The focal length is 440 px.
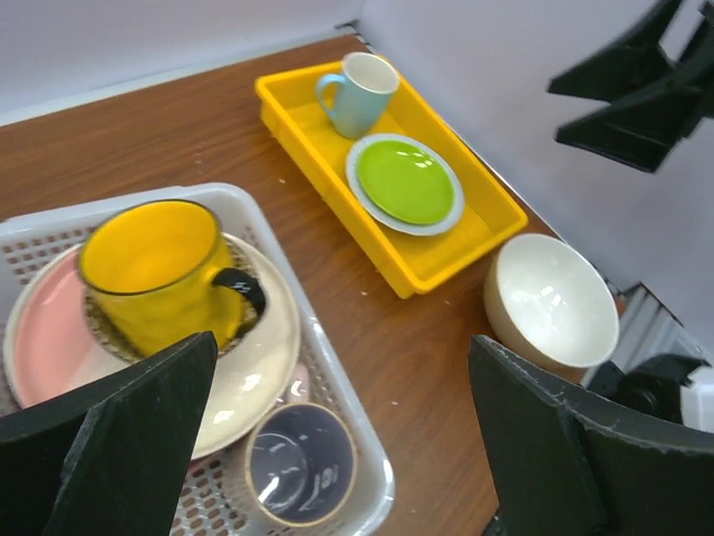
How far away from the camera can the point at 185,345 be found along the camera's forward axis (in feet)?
0.414

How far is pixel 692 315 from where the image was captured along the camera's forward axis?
2.348 ft

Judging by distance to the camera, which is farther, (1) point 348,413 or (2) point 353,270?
(2) point 353,270

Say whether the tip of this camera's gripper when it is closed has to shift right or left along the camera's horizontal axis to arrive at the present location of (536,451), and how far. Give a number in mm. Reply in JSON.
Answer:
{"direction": "right", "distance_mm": 45}

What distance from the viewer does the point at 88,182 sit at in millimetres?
504

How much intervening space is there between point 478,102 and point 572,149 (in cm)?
18.9

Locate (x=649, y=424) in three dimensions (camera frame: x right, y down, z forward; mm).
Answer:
(50, 27, 75)

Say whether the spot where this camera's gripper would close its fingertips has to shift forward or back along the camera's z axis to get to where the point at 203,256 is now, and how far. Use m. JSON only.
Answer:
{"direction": "forward", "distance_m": 0.131}

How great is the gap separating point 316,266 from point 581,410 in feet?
1.586

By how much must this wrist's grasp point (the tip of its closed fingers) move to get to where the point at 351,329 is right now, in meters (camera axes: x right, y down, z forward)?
(-0.007, 0.046, 0.379)

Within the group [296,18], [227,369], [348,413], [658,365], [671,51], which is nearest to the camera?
[227,369]

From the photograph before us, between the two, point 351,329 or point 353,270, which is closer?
point 351,329

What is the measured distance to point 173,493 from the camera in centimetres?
11.5

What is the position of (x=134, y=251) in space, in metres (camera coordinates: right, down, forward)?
(-0.151, -0.013, 0.283)

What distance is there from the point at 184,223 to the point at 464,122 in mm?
671

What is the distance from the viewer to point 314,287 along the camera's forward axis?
1.763ft

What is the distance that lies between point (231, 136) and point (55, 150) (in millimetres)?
210

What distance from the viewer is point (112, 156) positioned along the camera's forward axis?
530 mm

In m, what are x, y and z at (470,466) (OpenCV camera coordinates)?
(0.121, 0.222, 0.495)

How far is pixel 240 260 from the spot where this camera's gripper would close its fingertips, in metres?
0.207

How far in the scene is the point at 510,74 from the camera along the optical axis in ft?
2.378

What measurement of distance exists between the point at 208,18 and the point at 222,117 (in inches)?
6.02

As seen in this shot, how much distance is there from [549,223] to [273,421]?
659 mm

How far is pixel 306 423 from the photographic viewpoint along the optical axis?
0.362m

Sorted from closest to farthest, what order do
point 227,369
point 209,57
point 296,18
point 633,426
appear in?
point 633,426 < point 227,369 < point 209,57 < point 296,18

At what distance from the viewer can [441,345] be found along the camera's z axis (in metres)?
0.559

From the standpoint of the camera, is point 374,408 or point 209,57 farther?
point 209,57
